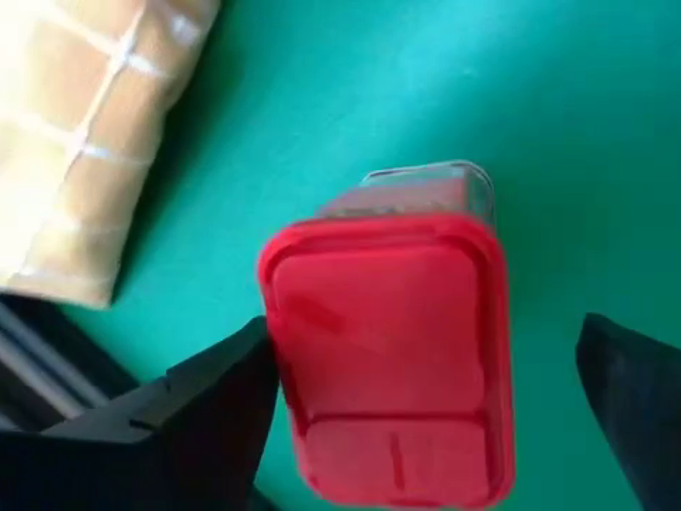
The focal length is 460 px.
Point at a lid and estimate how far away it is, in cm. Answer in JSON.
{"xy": [386, 284], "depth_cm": 7.8}
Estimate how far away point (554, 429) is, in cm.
17.0
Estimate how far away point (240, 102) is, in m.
0.15
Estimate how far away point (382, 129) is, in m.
0.14
